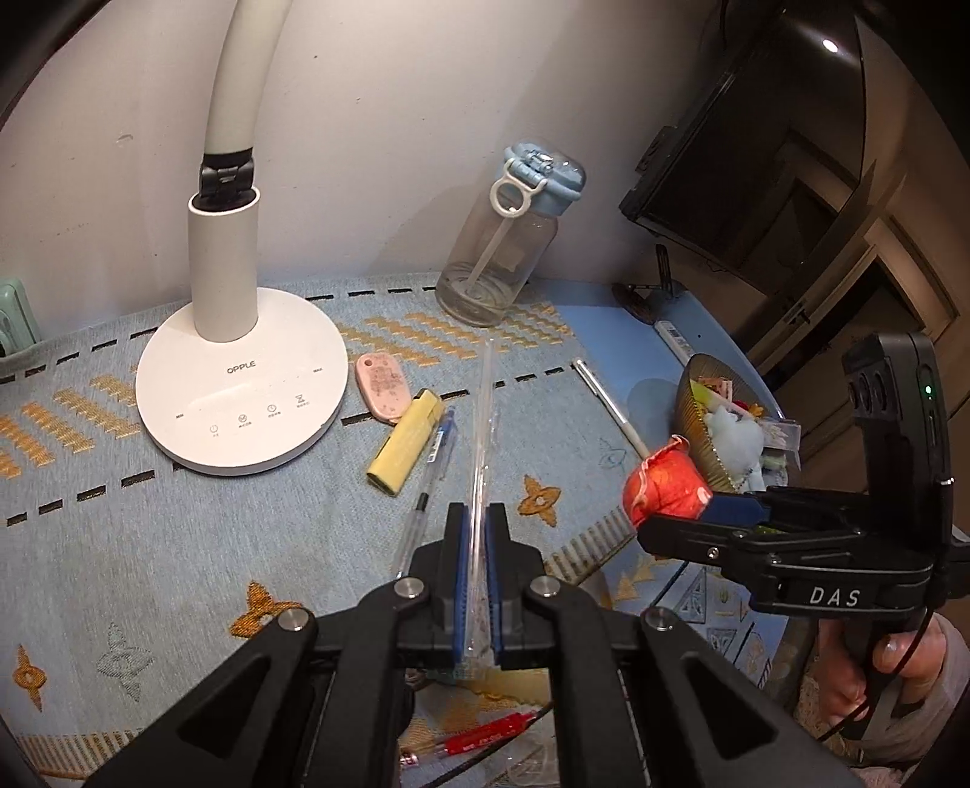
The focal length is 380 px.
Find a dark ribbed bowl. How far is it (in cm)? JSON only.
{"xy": [698, 412], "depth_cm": 30.7}
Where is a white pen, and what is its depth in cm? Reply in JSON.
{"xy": [613, 406], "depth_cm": 35.9}
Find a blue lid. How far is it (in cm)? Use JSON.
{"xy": [560, 189], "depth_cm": 23.9}
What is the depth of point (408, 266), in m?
0.351
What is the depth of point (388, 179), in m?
0.259
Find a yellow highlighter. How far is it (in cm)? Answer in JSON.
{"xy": [407, 448], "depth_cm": 23.3}
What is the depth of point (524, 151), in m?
0.227
